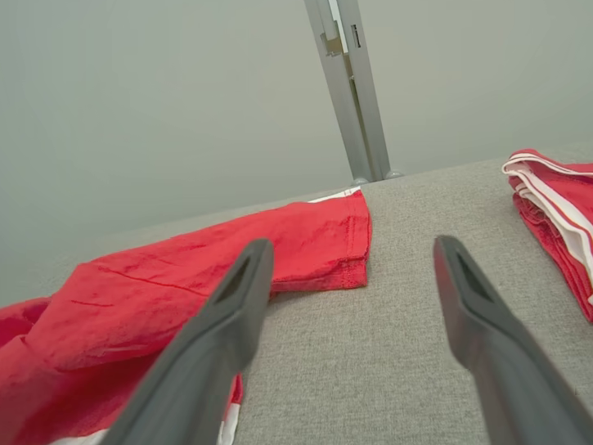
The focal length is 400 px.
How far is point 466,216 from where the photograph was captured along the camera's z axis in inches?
13.10

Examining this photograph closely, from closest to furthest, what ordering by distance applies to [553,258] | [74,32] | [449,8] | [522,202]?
[553,258] → [522,202] → [449,8] → [74,32]

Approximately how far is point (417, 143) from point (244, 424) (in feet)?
1.96

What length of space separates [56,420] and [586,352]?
1.039 feet

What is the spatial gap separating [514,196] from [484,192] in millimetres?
35

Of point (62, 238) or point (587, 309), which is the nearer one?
point (587, 309)

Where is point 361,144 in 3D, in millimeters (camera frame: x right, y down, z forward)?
(120, -144, 736)

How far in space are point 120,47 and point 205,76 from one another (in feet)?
0.50

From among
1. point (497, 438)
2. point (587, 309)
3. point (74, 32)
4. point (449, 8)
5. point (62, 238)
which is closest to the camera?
point (497, 438)

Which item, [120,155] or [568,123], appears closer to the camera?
[568,123]

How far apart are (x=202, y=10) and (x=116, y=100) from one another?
9.47 inches

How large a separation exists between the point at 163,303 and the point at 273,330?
75 mm

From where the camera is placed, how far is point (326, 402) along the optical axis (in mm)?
228

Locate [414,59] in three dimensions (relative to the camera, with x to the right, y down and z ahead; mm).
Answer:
(193, -266, 640)

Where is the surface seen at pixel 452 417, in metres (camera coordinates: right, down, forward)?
(0.079, 0.099, 0.198)

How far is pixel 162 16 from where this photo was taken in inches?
26.78

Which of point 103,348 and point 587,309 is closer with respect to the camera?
point 587,309

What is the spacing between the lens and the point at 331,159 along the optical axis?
0.76m

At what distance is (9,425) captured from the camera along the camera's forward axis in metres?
0.25

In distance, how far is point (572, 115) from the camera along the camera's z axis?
63.4 centimetres

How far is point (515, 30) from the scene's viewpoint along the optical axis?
1.928ft

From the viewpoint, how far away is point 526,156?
0.29 meters

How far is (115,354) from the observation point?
0.26 metres
